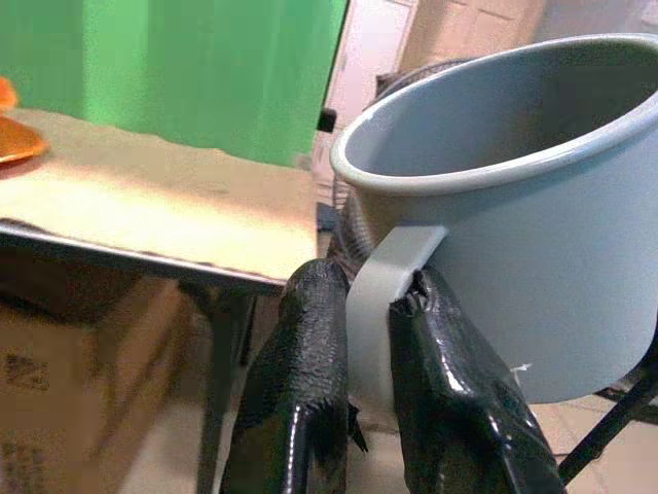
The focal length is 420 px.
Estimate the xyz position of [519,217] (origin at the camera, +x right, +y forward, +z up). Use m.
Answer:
(0.038, 0.084, 0.006)

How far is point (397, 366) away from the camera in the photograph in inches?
2.85

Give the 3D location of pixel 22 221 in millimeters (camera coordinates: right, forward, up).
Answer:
(-242, 325, 19)

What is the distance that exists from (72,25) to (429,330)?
638 millimetres

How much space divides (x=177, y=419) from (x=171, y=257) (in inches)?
28.16

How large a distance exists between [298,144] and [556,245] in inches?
20.79

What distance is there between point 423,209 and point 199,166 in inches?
19.20

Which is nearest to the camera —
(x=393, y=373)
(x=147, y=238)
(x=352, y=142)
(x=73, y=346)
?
(x=393, y=373)

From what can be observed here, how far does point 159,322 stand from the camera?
0.800m

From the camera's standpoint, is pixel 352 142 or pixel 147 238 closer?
pixel 352 142

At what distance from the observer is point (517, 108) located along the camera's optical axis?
0.149m

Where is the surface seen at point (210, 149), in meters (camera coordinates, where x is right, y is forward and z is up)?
(-0.172, 0.590, 0.136)

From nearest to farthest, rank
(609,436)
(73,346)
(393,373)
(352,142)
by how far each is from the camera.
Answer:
1. (393,373)
2. (352,142)
3. (73,346)
4. (609,436)

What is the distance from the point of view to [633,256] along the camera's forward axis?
0.312 feet

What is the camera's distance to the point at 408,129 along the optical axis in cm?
15.9

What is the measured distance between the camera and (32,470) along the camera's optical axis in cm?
59.7

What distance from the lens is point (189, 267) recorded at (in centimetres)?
33.0

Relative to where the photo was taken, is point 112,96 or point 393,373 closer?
point 393,373

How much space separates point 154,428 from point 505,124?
0.953 meters

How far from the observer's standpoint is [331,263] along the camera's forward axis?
0.091m

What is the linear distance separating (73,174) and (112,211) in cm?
9.0

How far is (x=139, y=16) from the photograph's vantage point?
0.517m
